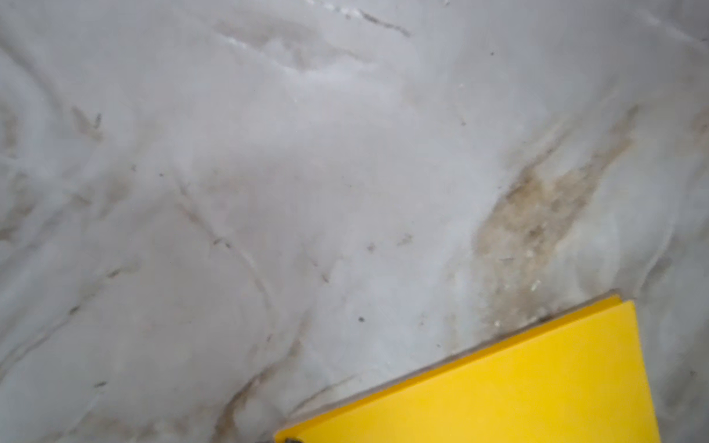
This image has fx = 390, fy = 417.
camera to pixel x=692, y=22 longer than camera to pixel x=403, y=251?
Yep
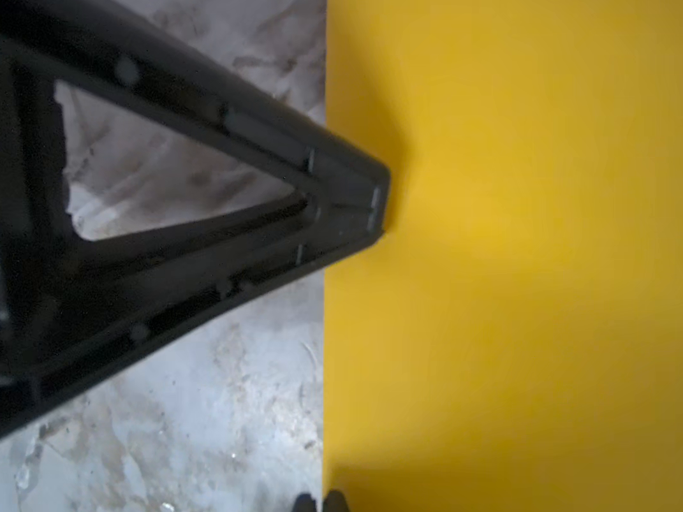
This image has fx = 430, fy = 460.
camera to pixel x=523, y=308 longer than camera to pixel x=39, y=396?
Yep
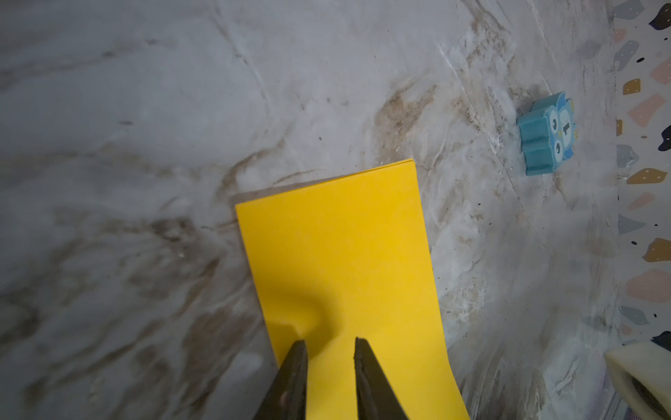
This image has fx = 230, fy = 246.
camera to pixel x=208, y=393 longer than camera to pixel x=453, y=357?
Nope
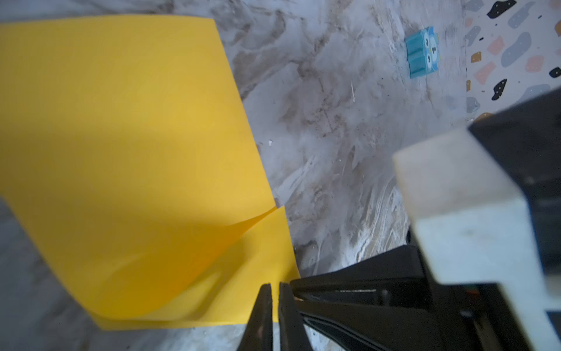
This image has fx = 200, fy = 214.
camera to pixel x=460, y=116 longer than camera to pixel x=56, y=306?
Yep
